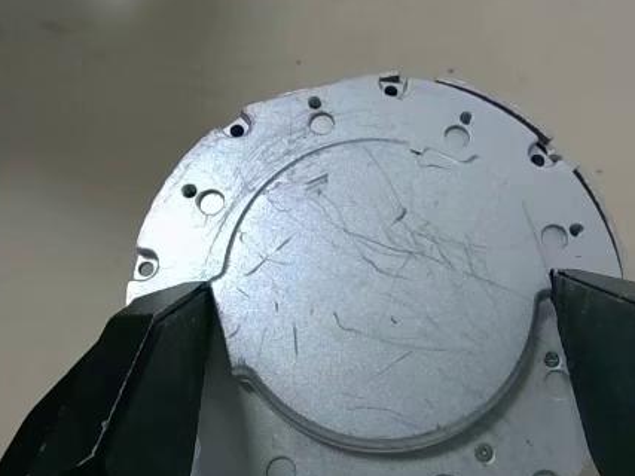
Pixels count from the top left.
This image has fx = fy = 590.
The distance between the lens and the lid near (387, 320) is 96 mm.
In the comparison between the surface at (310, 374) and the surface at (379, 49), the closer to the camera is the surface at (310, 374).
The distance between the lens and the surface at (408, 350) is 94 mm.
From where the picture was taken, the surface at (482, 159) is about 104 mm away.
